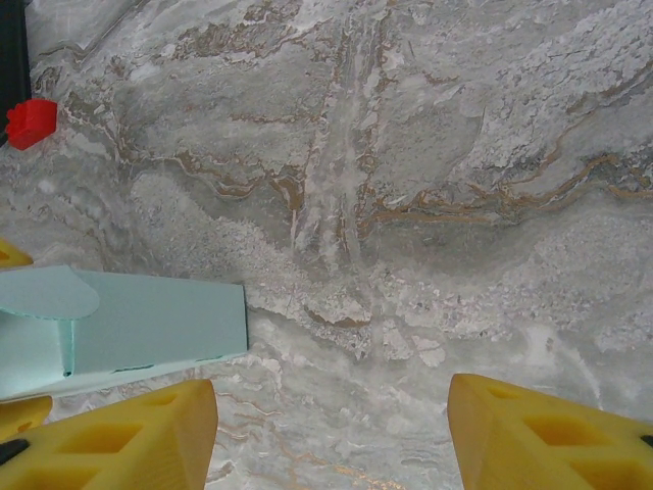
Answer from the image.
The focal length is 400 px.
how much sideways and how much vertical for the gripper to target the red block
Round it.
About 29 cm left and 2 cm up.
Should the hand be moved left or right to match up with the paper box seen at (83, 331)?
Going by the photo, left.
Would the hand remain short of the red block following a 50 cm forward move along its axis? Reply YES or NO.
NO.
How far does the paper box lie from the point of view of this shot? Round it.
Roughly 16 cm.
